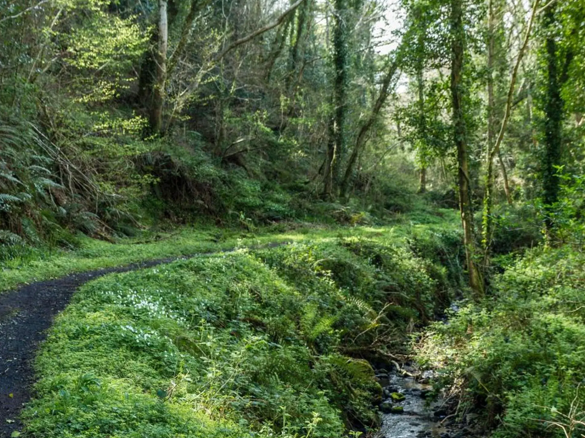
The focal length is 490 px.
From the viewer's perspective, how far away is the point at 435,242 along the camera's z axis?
20.4 metres

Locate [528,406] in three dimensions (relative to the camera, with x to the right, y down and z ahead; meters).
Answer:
(3.49, 2.78, 6.86)

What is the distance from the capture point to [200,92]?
86.2 feet

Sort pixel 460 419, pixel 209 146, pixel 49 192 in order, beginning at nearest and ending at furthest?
pixel 460 419
pixel 49 192
pixel 209 146

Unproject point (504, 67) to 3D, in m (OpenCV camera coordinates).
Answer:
(9.14, -6.50, 20.74)

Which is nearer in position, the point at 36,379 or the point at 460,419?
the point at 36,379

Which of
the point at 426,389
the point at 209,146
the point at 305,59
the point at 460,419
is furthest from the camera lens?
the point at 305,59

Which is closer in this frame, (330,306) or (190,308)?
(190,308)

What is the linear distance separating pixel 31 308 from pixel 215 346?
3159 mm

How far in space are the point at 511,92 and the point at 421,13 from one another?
4071 mm

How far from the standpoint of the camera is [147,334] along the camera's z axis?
700cm

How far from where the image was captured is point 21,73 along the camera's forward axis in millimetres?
15523

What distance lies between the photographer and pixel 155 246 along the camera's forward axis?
602 inches

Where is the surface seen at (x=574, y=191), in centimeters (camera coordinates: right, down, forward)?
(419, -41, 697)

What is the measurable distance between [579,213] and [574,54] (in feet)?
28.1

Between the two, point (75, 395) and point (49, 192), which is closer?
point (75, 395)

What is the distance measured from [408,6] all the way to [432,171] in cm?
3099

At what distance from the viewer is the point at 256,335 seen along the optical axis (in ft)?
28.8

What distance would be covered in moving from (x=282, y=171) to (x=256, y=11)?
9538 millimetres

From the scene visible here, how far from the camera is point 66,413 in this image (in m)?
4.65

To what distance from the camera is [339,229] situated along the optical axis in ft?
72.8

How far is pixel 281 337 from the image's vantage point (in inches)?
364

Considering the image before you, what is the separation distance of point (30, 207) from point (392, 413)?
34.2ft
